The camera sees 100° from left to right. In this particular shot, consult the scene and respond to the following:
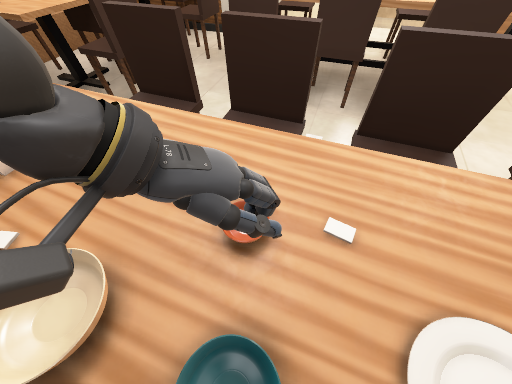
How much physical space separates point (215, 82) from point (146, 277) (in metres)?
2.561

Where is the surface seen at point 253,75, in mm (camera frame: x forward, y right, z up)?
(1047, -12, 571)

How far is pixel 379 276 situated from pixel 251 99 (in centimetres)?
102.6

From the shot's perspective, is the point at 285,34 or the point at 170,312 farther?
the point at 285,34

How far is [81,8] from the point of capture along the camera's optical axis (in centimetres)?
217.4

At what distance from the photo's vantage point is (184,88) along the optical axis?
4.097 ft

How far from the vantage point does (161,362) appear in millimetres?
325

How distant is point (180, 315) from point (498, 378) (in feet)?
1.584

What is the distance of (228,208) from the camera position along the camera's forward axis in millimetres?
175

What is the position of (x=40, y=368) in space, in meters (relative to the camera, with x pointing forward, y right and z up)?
(0.305, -0.307, -0.252)

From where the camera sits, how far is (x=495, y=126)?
1.913 m

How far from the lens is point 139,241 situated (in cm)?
45.0

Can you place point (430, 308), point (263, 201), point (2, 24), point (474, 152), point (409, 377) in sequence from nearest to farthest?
1. point (2, 24)
2. point (263, 201)
3. point (409, 377)
4. point (430, 308)
5. point (474, 152)

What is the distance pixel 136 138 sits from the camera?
0.413 feet

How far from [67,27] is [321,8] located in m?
3.622

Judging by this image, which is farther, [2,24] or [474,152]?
[474,152]

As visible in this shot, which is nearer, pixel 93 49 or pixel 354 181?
pixel 354 181

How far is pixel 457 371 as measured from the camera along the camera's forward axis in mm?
311

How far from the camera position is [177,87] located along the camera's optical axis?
1.261 metres

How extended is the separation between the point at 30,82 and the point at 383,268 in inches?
19.92

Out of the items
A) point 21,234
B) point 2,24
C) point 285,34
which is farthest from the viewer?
point 285,34

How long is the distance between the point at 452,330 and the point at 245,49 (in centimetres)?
113.0

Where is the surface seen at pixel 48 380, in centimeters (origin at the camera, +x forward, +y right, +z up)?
(31.4, -30.5, -27.7)
